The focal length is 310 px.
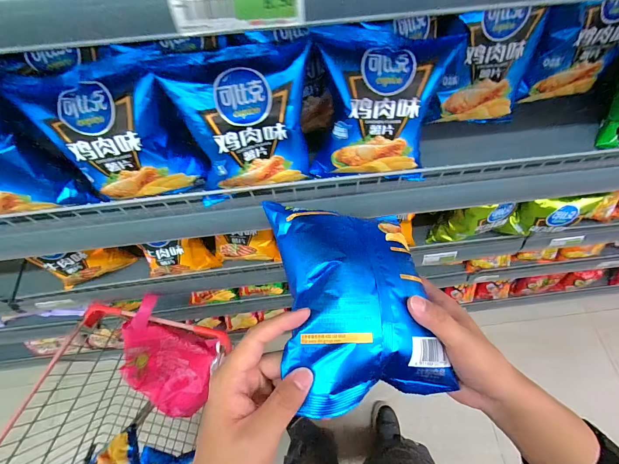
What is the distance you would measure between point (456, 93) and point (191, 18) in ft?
1.26

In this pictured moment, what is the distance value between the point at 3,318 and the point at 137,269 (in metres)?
0.59

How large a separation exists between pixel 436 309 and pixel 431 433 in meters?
1.25

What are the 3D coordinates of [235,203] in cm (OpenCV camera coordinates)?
(-10.7, -4.1, 44.9)

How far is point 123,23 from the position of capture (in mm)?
247

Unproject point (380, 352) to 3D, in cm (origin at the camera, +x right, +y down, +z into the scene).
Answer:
(5.4, 9.2, 23.5)

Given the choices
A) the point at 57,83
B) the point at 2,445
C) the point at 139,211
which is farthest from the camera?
the point at 2,445

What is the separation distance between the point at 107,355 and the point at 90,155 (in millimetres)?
716

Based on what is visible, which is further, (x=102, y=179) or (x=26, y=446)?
(x=26, y=446)

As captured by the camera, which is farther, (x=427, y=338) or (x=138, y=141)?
(x=138, y=141)

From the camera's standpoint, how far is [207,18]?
19.9 centimetres

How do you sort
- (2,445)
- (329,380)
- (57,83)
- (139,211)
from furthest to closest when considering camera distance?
(2,445)
(139,211)
(57,83)
(329,380)

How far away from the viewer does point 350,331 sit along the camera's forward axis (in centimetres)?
23.3

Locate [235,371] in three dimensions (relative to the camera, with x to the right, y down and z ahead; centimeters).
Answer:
(-5.3, 10.0, 22.2)

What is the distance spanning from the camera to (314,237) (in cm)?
26.9

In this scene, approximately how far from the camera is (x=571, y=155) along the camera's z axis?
445 millimetres

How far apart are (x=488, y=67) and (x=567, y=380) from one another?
1618mm

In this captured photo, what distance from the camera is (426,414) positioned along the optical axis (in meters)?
1.23

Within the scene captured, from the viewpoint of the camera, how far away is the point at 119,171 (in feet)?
1.19

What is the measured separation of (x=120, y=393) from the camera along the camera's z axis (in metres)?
0.92

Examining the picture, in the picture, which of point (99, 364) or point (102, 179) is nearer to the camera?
point (102, 179)

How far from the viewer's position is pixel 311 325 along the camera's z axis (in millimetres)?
234

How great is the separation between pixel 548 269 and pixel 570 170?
0.93 m
